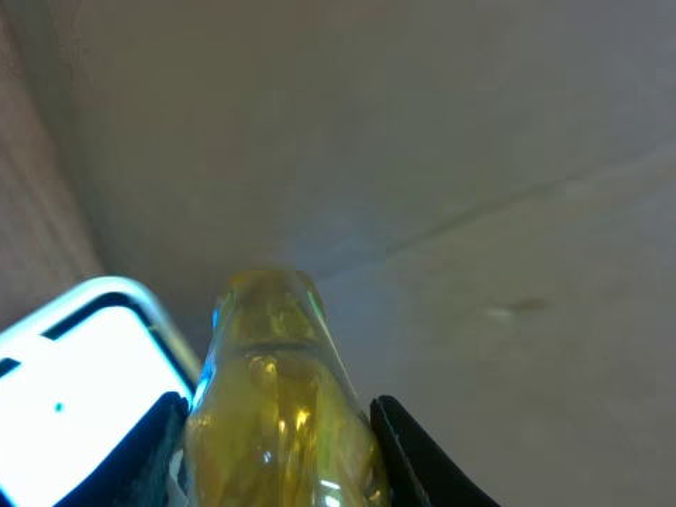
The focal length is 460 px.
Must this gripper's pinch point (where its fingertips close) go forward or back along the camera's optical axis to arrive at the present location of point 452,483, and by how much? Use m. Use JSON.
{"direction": "back", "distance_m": 0.032}

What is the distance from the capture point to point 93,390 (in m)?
0.169

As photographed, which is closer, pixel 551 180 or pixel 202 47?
pixel 551 180

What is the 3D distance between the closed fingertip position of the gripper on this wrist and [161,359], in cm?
12.1

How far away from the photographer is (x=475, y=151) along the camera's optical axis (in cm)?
19.8

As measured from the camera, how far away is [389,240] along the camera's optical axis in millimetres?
219

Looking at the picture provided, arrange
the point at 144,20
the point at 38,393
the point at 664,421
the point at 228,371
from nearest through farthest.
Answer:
the point at 228,371 → the point at 38,393 → the point at 664,421 → the point at 144,20

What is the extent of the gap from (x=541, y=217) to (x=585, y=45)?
65mm

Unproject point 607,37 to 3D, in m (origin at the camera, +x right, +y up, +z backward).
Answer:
(0.097, 0.078, -0.175)

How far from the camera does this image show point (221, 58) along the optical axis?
0.247m

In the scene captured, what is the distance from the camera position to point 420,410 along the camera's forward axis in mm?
222

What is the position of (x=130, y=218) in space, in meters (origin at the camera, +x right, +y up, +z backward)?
(-0.135, 0.022, -0.284)

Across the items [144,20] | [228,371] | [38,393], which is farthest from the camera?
[144,20]

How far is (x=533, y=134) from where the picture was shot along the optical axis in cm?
18.9

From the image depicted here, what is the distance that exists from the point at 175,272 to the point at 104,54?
0.151 m

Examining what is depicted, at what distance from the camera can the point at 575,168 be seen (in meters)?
0.185

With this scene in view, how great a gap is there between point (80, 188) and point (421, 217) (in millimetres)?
225

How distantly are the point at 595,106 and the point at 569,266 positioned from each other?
6.1 centimetres

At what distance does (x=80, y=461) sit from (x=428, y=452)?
0.148m

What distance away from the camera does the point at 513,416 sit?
0.673ft

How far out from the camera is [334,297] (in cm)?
23.3

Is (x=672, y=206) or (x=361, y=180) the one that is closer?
(x=672, y=206)

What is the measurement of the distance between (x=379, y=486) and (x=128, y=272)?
0.846ft

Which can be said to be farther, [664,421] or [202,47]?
[202,47]

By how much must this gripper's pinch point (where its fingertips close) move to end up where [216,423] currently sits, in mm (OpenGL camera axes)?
(-11, 5, 17)

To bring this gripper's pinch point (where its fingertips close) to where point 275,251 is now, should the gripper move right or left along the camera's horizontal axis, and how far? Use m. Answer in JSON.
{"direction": "left", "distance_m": 0.024}

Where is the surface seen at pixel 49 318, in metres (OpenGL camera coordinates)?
(-0.108, -0.025, -0.160)
